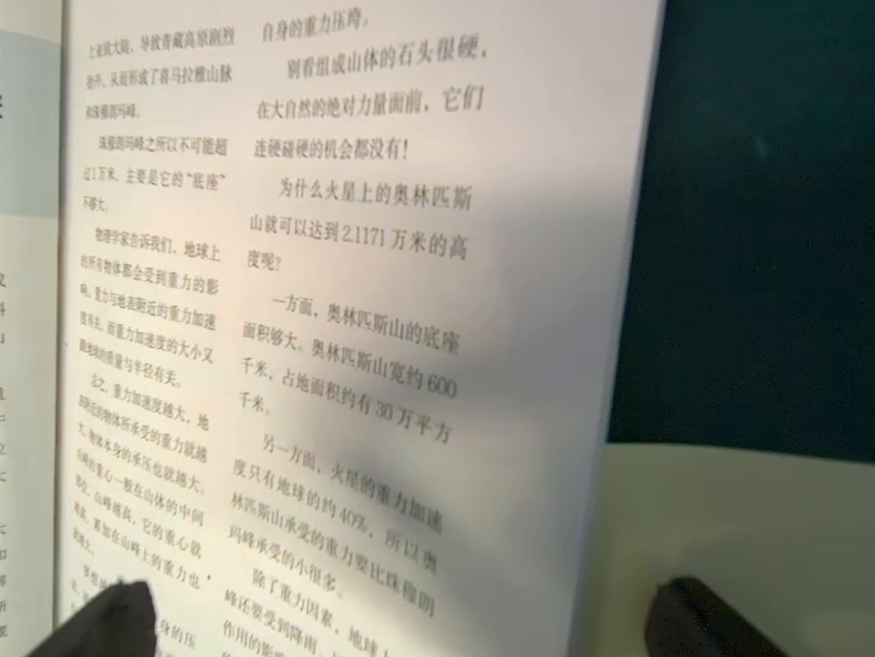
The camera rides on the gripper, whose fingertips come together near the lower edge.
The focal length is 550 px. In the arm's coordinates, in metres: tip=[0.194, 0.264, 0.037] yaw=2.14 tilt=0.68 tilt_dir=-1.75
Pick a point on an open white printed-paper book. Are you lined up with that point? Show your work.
Open white printed-paper book: pixel (352, 274)
Going straight down, the gripper lands at: (452, 567)
Error right in the picture ≈ -0.023 m
Error up in the picture ≈ 0.059 m
Picture right, in the arm's axes = (cos(yaw), sin(yaw)) = (cos(2.14), sin(2.14)) = (-0.539, 0.842)
Picture up, in the arm's axes = (-sin(yaw), cos(yaw)) = (-0.842, -0.539)
Move = error right × picture right + error up × picture up = -0.023 × (-0.539, 0.842) + 0.059 × (-0.842, -0.539) = (-0.037, -0.051) m
Target = tip + move = (0.194, 0.264) + (-0.037, -0.051) = (0.157, 0.213) m
Distance to move = √((-0.037)² + (-0.051)²) = 0.063 m
Lined up (within 0.02 m)? 0.063 ≥ 0.02, so no
